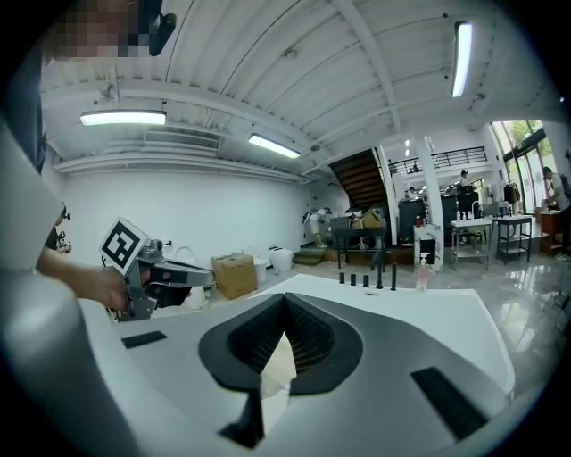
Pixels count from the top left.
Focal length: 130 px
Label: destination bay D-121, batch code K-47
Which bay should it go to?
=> It should go to bay D-121.
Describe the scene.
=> A gripper reaches over a white table in a large, bright workshop with white walls and long ceiling lights. On the left, a person holds a device with a black and white square marker. Boxes, buckets, tables and a few people are visible further back.
How much farther from the viewer is pixel 307,254 than pixel 355,141 in m? Just the number.
=> 1.35
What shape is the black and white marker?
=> Square
If you measured from the camera, would pixel 406,232 or the tub near 281,260 be closer?
=> pixel 406,232
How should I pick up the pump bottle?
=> Grip its body gently, keeping it upright and off the pump.
How much distance lies between the tub near 281,260 and pixel 194,228, point to point in m? Just the number.
=> 2.21
